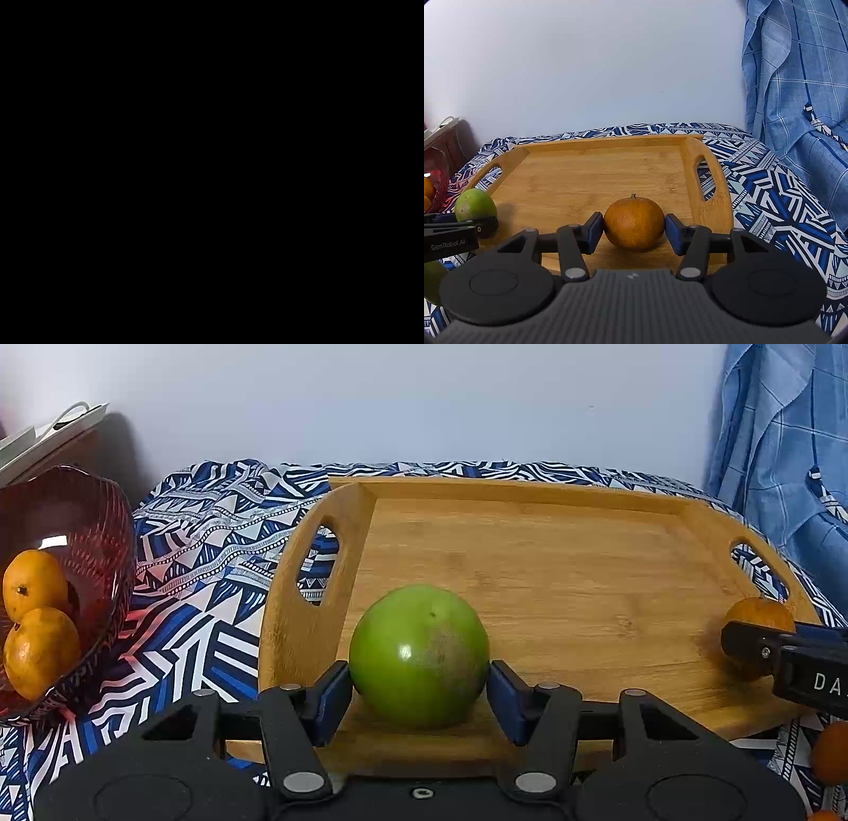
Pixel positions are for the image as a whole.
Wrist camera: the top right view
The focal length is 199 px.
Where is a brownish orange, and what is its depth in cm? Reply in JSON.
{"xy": [634, 222], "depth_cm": 12.5}
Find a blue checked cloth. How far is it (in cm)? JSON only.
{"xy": [795, 92], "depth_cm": 33.9}
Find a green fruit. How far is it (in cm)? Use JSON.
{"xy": [474, 203], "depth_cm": 16.7}
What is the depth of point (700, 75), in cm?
46.5
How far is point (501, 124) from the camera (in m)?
0.53
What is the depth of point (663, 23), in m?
0.39
